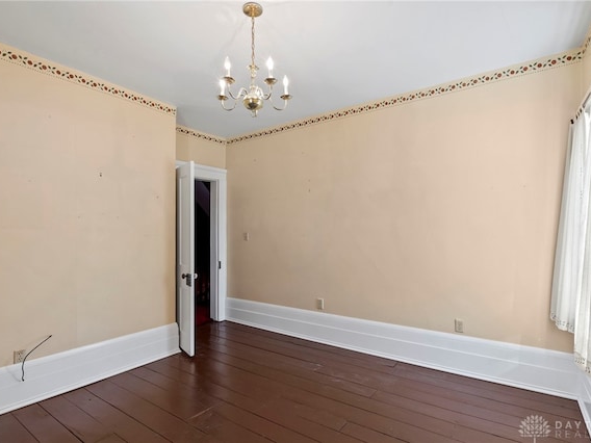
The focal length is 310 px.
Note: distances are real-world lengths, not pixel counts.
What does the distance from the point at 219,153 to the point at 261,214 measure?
1.26 m

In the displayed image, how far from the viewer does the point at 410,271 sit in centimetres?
331

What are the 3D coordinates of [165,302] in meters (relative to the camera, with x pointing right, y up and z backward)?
(-1.49, -0.93, -3.65)

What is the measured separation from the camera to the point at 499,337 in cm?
282

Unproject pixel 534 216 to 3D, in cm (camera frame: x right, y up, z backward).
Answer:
(209, 4, -269)

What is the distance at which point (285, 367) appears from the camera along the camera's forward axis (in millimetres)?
3222

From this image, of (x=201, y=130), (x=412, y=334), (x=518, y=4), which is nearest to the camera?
(x=518, y=4)

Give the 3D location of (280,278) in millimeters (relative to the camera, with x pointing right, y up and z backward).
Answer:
(-207, -789, -4365)

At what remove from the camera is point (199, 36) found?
93.4 inches

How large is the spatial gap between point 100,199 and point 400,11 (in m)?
3.04

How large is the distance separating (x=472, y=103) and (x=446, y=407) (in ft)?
8.90

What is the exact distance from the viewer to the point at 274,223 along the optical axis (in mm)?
4452

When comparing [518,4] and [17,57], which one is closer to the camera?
[518,4]

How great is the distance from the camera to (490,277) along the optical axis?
288 cm

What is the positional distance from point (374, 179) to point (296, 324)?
214 centimetres

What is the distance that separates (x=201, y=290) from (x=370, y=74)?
461 centimetres

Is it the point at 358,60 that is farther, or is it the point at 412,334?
the point at 412,334

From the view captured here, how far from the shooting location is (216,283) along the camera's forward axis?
489 centimetres

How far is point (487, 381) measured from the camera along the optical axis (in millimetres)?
2832

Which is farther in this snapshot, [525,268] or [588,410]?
[525,268]

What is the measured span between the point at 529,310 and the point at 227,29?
3.37 meters

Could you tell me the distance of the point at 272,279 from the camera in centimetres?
445

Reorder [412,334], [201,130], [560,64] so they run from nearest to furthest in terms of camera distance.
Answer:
[560,64] → [412,334] → [201,130]
